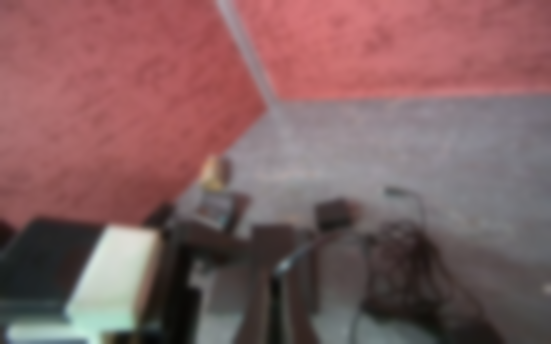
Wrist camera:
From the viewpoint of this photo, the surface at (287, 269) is 8 cm away.
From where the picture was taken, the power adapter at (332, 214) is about 29 cm away.
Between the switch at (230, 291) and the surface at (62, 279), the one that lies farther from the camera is the switch at (230, 291).
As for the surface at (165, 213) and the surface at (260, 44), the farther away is the surface at (260, 44).
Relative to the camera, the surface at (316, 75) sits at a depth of 59 cm.
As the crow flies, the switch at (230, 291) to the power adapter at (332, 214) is 18 cm.
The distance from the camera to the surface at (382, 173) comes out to 33 cm.
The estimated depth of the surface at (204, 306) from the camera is 31 cm.
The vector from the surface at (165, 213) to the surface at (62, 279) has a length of 52 cm.
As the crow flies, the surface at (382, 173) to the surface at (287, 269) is 30 cm.
